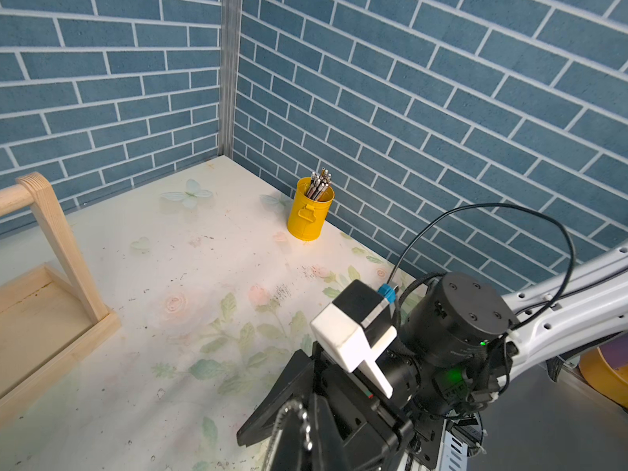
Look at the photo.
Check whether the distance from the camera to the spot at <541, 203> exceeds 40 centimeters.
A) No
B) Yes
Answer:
B)
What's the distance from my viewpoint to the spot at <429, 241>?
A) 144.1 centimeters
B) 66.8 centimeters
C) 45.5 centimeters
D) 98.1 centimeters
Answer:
B)
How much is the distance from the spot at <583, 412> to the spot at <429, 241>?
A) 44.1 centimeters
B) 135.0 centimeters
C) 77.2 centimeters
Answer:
A)
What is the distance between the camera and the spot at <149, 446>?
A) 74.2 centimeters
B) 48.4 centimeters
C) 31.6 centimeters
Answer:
C)
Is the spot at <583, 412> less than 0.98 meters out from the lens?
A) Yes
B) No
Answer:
A)
